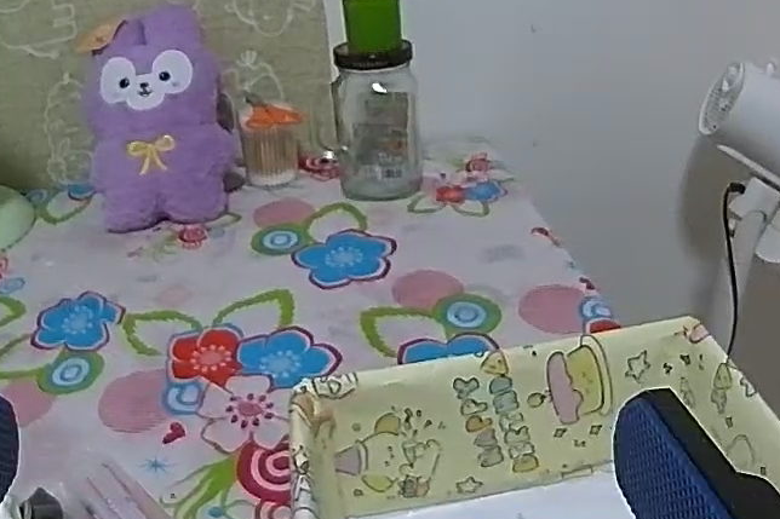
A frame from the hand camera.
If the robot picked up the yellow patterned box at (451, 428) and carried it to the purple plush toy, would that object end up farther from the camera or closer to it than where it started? farther
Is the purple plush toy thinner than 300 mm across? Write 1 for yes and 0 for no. 1
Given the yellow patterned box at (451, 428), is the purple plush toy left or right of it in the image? left
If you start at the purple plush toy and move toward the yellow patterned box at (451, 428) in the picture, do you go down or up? down
